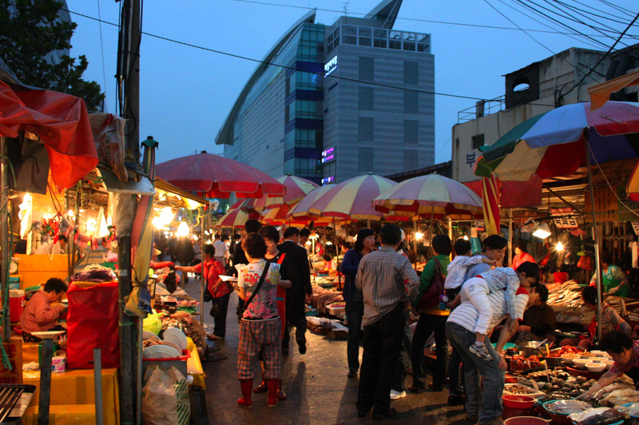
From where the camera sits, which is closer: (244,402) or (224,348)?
(244,402)

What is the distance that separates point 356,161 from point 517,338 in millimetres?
50810

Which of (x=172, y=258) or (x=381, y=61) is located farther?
(x=381, y=61)

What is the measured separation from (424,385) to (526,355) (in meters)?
1.80

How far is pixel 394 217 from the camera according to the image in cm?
1429

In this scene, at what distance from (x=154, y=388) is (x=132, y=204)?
5.23 feet

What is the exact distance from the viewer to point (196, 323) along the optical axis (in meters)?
7.98

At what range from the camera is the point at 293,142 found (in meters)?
63.5

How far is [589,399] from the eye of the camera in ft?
16.5

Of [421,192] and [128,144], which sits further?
[421,192]

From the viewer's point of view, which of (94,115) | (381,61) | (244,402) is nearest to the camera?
(94,115)

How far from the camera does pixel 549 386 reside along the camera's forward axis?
6.10 metres

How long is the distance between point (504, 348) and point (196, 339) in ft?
14.4

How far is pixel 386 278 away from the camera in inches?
213

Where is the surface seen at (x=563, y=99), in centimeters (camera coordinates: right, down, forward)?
(1109, -514, 2359)

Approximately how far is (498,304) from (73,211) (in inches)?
314

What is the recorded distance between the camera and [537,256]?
44.9 feet

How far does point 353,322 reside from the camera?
7.08m

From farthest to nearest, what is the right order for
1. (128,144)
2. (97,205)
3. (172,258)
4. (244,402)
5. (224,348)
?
(172,258) → (97,205) → (224,348) → (244,402) → (128,144)

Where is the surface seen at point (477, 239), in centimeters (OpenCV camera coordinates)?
(312, 52, 1043)

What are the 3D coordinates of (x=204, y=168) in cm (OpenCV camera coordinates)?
(-175, -67, 810)

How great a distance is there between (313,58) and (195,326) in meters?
59.8

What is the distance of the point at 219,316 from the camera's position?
376 inches
